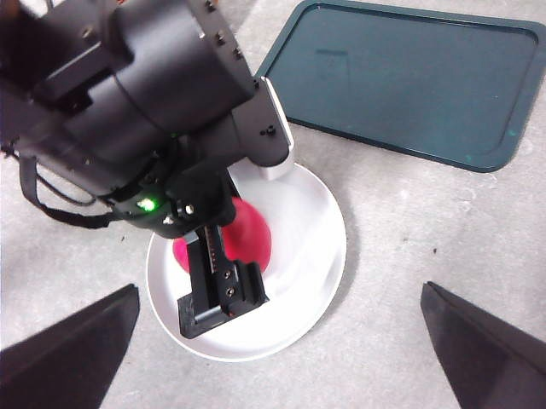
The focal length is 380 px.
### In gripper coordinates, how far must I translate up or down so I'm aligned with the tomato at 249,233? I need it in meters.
0.058 m down

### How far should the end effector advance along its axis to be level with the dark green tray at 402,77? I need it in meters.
0.296 m

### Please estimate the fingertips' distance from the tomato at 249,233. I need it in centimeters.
17.9 cm

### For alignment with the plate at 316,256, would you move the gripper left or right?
Right

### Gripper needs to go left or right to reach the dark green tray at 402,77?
Right

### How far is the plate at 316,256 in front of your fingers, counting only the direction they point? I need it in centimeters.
18.5 cm

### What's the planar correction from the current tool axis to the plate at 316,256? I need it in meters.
0.030 m right; 0.088 m down

